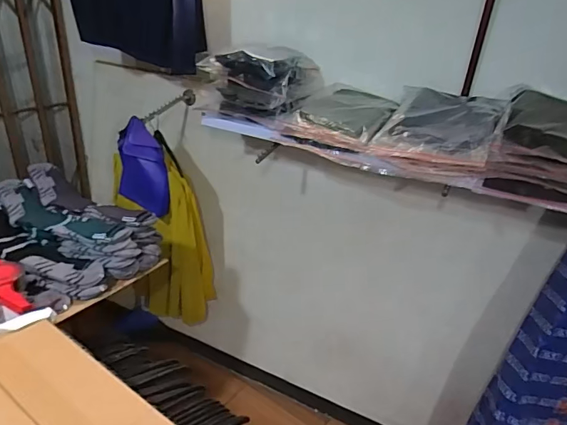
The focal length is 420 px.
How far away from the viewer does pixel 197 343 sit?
191.8 cm

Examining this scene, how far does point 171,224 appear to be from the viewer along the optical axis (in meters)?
1.648

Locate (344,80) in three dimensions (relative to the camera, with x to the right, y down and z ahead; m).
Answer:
(0.217, -0.466, 1.482)

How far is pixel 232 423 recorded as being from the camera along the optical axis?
1002mm

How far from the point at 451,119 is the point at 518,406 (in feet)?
2.677

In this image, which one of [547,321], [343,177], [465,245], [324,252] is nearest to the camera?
[547,321]

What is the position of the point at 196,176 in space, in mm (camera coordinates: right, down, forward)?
(-372, -155, 1841)

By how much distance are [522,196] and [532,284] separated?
17.32 inches

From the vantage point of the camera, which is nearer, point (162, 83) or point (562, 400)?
point (562, 400)

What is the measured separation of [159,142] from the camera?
1558 millimetres

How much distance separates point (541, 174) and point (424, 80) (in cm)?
48.8

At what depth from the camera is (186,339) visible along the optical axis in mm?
1912

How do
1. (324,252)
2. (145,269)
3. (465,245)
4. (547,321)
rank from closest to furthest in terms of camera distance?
(547,321) → (145,269) → (465,245) → (324,252)

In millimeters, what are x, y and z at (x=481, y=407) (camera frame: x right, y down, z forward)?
(592, 582, 1238)

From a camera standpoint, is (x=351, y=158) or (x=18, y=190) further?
(x=18, y=190)

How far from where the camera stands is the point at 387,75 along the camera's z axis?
1.405 m

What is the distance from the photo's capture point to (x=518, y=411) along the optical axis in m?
1.136

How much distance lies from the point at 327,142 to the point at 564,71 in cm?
68.0

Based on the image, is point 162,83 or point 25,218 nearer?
point 25,218

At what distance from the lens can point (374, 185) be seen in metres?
1.508

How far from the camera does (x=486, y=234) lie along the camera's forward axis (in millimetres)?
1368

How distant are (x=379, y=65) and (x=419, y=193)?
0.450m

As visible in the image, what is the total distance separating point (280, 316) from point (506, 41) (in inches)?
51.38
